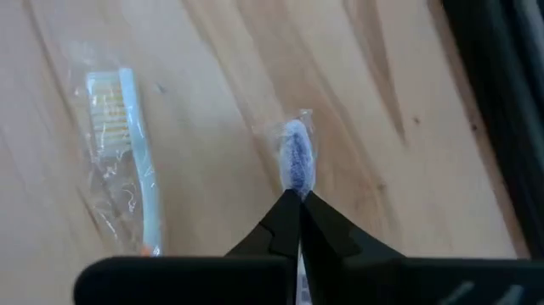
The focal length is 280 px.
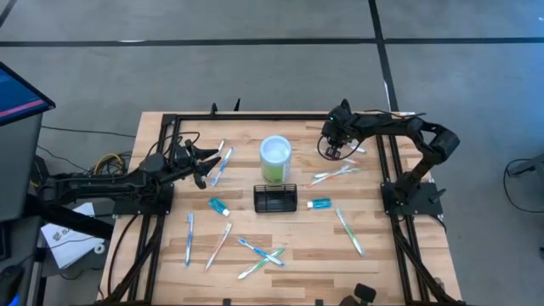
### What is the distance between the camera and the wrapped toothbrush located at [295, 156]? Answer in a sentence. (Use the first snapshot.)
It's about 11.0 centimetres away.

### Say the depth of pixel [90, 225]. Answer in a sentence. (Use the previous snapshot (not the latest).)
The camera is 10.5 centimetres from pixel [90, 225].

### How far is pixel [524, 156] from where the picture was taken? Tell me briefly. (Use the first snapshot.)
Approximately 13.3 centimetres.

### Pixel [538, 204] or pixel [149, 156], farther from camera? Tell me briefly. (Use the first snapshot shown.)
Farther: pixel [538, 204]

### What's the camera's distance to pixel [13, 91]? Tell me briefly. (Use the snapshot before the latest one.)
Estimated at 10.0 centimetres.

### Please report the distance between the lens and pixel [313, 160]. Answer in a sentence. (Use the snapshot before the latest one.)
The camera is 11.9 centimetres from pixel [313, 160].

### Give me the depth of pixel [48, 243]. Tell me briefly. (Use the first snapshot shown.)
Around 10.3 centimetres.

